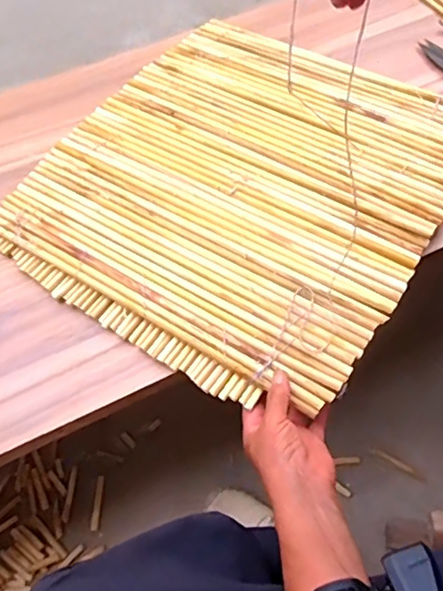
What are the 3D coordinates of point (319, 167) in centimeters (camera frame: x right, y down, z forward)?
(11.5, -15.1, 59.8)

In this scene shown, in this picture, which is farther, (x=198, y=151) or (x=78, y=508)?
(x=78, y=508)

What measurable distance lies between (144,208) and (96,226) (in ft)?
0.19

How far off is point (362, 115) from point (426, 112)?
7.8cm

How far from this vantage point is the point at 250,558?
44.8cm

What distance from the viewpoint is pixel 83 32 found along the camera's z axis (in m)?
1.17

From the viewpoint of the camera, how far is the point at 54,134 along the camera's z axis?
0.69 meters

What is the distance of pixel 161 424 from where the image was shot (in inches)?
31.48

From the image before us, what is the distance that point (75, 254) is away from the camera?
0.59 metres

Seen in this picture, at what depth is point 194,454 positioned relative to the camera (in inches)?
31.49

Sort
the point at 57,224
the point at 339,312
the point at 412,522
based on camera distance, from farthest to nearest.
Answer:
the point at 412,522, the point at 57,224, the point at 339,312

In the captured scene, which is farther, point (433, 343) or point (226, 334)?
point (433, 343)

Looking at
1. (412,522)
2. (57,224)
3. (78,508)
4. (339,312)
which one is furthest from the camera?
(78,508)

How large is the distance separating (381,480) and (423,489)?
0.05 meters

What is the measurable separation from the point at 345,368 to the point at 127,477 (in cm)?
41.1

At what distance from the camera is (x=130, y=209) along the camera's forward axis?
2.000 feet

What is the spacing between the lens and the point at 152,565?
0.39m

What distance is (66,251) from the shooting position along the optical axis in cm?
59.4

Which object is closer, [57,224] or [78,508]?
[57,224]

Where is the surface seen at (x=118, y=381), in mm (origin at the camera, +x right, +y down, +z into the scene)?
(-101, 83, 549)

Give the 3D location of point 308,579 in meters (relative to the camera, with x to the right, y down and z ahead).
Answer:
(0.058, 0.184, 0.363)

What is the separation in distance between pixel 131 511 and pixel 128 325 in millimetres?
335

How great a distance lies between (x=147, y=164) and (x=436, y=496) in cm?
55.8
